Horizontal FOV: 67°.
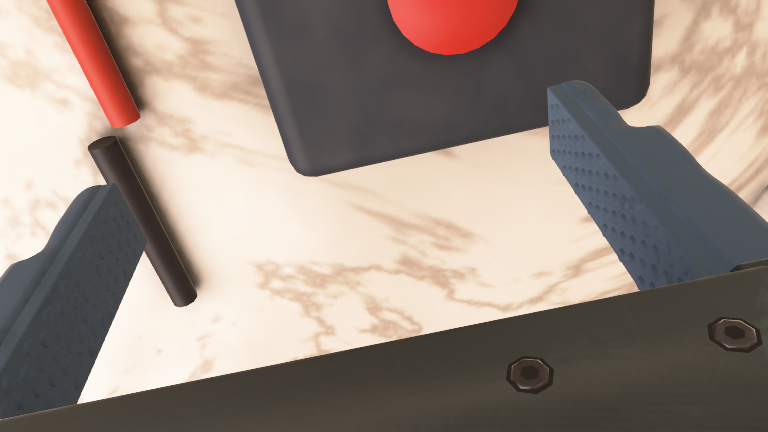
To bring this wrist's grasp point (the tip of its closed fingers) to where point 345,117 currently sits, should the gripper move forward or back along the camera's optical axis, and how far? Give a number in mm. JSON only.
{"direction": "forward", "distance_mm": 116}

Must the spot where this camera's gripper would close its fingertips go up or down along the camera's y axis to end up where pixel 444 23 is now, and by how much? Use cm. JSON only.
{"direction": "up", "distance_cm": 6.4}

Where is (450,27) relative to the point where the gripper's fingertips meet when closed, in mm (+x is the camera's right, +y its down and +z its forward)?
(39, -63, 81)

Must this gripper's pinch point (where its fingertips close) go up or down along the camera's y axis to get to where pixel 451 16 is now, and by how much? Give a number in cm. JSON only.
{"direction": "up", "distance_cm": 6.6}

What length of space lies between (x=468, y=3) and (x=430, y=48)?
0.024 metres

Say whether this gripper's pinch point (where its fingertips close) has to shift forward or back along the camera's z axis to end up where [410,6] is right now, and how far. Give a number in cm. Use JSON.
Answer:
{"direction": "forward", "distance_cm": 7.7}

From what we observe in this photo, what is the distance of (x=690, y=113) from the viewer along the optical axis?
38.2 cm

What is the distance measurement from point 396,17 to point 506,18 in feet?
0.148

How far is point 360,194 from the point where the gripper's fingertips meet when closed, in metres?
0.245

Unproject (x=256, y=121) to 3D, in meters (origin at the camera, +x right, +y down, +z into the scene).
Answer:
(-0.079, -0.059, 0.362)

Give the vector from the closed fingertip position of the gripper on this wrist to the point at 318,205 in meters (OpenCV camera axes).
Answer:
(-0.033, 0.005, 0.247)

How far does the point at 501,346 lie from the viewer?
0.207 ft

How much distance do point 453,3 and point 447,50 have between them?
21mm

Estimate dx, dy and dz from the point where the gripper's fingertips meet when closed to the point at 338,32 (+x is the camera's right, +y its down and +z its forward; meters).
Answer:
(-0.007, -0.065, 0.094)

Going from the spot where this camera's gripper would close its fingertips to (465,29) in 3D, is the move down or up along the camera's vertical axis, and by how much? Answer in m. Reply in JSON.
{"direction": "up", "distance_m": 0.062}

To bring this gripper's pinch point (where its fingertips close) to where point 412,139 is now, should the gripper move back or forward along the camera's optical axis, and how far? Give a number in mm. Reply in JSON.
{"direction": "forward", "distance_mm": 125}

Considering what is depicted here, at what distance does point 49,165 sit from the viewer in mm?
367

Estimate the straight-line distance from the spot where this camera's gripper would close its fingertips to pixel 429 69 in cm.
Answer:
12.3

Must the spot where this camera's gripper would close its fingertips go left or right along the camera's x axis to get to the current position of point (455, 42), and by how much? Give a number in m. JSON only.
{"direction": "right", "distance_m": 0.042}

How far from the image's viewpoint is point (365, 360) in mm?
65
